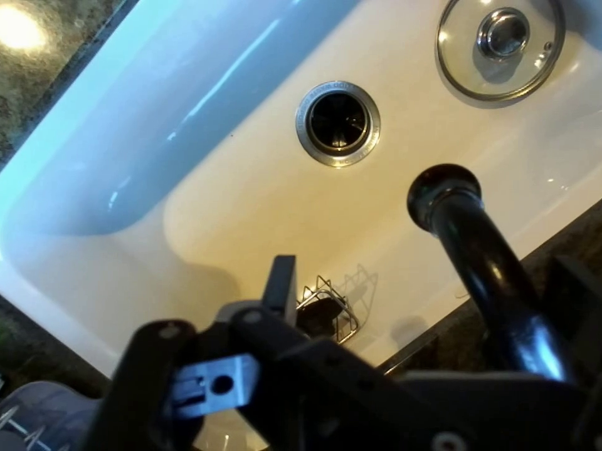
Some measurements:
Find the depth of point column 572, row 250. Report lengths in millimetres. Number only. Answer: 421
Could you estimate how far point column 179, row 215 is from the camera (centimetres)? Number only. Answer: 67.3
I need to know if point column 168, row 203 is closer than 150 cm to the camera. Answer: Yes.
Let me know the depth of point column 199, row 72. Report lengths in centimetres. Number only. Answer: 56.6
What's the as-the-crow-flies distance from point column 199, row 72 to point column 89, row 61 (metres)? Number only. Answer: 0.170
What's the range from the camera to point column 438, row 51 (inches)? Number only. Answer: 22.8
